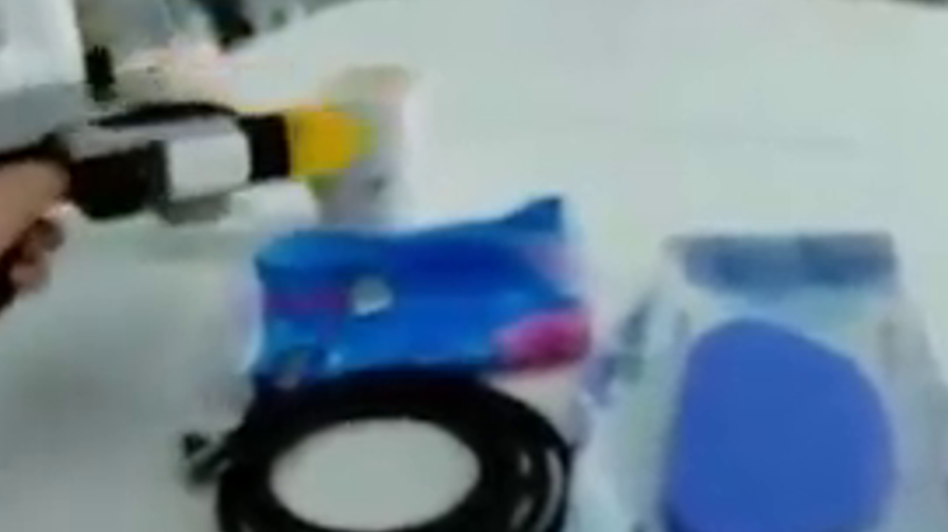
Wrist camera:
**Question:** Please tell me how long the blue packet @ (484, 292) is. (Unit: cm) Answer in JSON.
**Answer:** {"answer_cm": 13.0}

